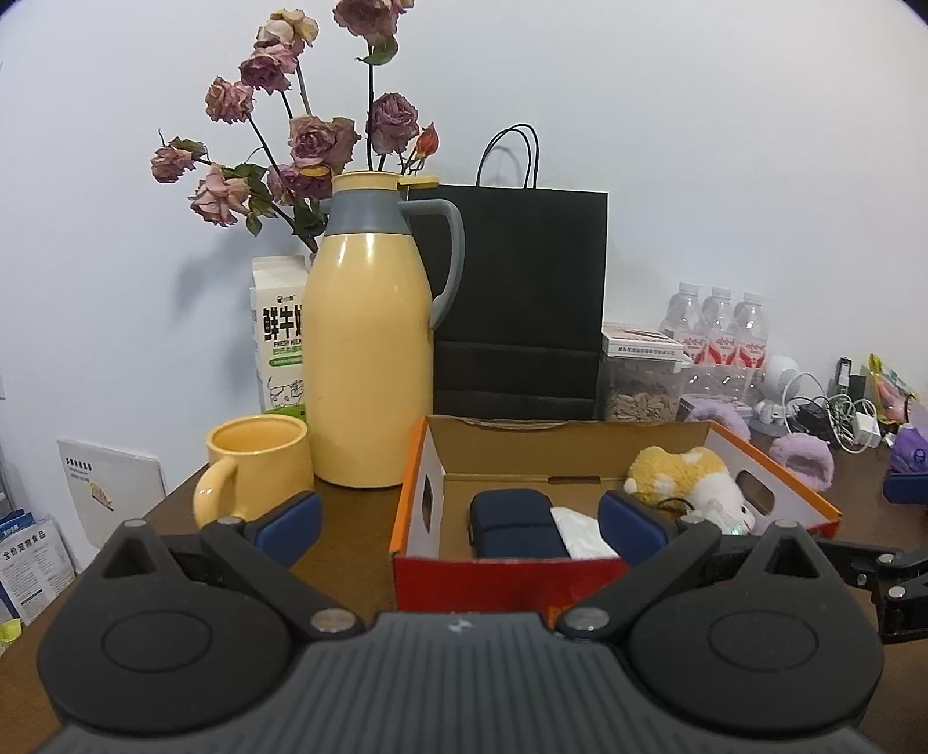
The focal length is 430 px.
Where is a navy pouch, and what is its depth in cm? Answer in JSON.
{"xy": [514, 522], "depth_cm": 32.2}
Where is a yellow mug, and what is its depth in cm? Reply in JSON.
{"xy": [254, 464], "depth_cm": 31.6}
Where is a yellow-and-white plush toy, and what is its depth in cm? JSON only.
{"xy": [687, 478], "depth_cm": 36.1}
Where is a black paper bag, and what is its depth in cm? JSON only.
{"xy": [515, 302], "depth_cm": 52.5}
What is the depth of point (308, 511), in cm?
12.7
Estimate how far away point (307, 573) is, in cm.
28.9
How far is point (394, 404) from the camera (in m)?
0.410
